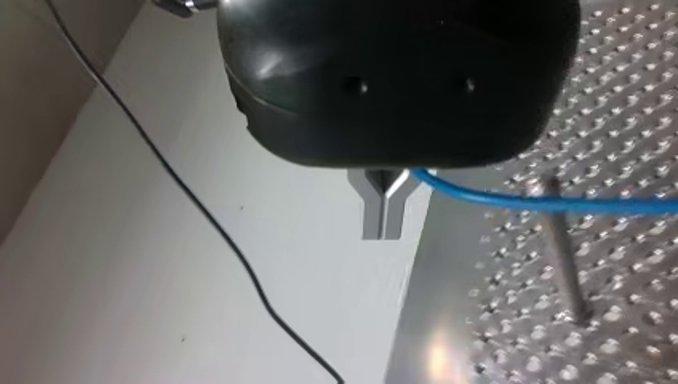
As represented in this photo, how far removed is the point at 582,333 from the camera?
0.29m

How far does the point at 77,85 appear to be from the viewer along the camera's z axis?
2072 mm

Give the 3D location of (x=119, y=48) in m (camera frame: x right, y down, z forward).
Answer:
(-0.962, -0.676, 2.083)

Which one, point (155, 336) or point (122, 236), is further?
point (122, 236)

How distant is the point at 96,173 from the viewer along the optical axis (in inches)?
62.42

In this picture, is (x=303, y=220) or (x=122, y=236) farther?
(x=122, y=236)

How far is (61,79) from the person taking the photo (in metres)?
2.02

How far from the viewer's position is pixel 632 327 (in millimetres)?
283

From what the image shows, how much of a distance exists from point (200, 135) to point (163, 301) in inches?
20.33

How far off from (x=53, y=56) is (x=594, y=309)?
7.375 ft

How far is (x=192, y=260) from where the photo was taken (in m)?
1.16

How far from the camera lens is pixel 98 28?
205.8 centimetres

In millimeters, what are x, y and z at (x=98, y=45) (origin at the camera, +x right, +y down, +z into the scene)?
(-1044, -685, 2068)

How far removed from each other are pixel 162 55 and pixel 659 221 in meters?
1.82

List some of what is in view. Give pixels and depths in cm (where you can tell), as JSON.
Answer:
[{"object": "cable", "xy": [562, 202]}, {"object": "thin post", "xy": [565, 250], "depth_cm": 22.8}]

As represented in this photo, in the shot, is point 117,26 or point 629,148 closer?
point 629,148

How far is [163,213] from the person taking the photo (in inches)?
50.99
